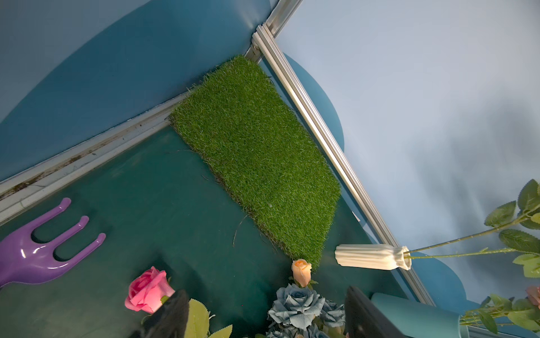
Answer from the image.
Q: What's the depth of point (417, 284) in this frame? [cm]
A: 66.3 centimeters
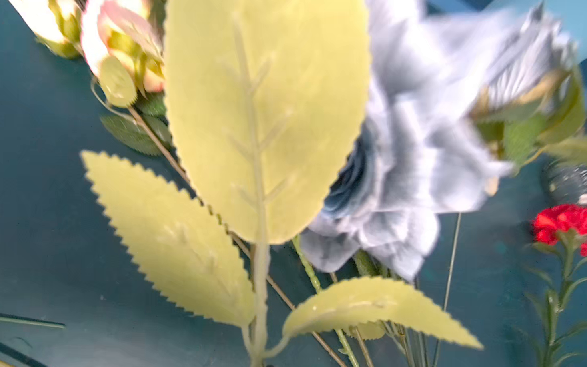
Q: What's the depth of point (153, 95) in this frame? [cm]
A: 21.0 centimeters
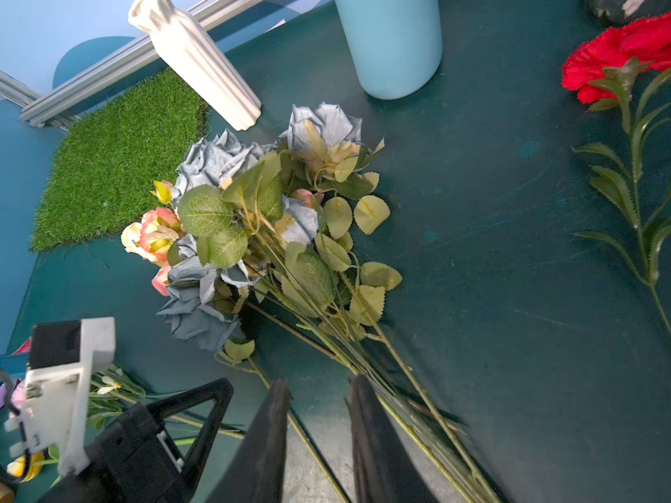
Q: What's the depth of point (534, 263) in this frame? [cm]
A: 25.5 centimeters
